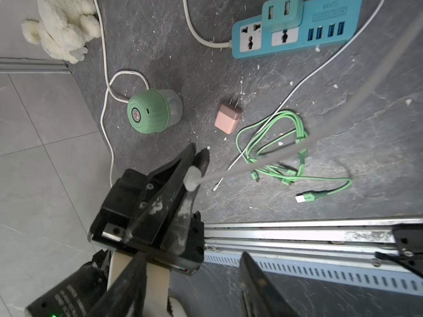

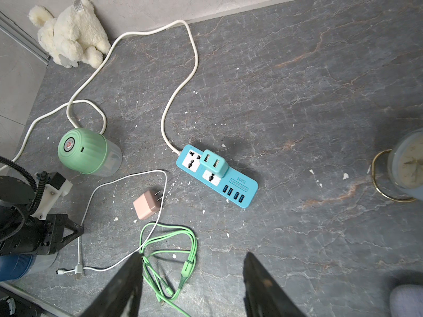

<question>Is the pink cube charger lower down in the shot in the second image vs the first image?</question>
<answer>yes</answer>
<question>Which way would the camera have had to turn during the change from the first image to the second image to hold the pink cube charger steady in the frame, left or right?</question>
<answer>left</answer>
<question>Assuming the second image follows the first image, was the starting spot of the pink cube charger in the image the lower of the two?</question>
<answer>no</answer>
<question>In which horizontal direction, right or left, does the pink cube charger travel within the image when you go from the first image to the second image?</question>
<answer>left</answer>
